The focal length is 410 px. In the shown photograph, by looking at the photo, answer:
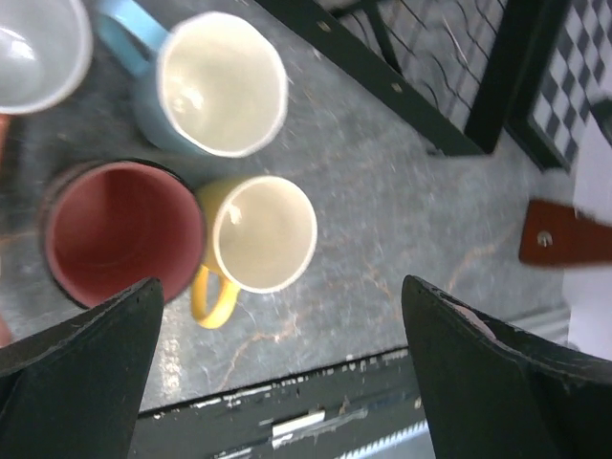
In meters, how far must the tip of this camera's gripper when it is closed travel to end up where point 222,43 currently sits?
0.163

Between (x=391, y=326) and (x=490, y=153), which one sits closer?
(x=490, y=153)

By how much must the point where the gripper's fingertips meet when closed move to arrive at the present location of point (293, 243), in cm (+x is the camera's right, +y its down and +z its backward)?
(-0.1, -0.8, -17.0)

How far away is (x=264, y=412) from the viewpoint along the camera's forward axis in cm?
42.4

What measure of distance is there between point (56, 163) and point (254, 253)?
0.162 m

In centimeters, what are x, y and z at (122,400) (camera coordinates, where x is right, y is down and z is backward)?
(-5.0, 4.6, -10.9)

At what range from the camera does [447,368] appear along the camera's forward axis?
0.353ft

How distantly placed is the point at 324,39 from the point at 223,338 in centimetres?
28.6

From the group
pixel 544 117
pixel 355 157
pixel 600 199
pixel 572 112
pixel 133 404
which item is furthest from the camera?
pixel 600 199

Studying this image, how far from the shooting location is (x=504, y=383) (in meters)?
0.080

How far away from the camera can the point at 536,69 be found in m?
0.590

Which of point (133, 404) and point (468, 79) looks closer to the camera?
point (133, 404)

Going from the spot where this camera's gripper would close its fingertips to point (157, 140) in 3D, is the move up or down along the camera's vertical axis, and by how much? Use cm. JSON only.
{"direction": "up", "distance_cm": 8.1}

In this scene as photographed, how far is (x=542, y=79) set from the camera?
58.3cm

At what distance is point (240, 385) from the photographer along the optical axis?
0.405 metres

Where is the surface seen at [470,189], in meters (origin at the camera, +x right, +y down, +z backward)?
(0.227, -0.055, -0.581)

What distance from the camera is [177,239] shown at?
0.882 feet

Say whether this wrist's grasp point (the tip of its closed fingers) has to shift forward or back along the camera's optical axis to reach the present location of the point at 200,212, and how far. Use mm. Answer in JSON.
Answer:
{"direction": "forward", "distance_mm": 88}

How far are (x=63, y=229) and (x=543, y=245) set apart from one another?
650 millimetres

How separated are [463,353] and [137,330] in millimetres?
89

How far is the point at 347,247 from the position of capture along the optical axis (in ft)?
1.518

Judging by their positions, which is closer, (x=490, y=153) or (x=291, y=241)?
(x=291, y=241)

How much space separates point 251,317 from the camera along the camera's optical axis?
0.402m

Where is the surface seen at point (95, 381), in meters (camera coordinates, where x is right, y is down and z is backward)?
(-0.049, 0.035, -0.093)

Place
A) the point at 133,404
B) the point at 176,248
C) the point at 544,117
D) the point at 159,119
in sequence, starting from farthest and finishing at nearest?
the point at 544,117
the point at 176,248
the point at 159,119
the point at 133,404

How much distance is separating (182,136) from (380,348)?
15.02 inches

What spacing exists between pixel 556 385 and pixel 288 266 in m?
0.251
